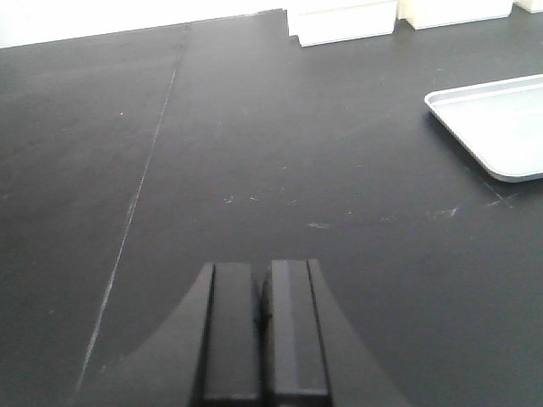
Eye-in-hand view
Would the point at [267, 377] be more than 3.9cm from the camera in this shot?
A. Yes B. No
A
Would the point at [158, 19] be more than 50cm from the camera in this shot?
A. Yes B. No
A
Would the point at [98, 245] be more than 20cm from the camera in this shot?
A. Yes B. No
A
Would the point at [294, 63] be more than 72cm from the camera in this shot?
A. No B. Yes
A
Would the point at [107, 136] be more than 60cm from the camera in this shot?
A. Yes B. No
B
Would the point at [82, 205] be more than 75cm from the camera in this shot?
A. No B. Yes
A
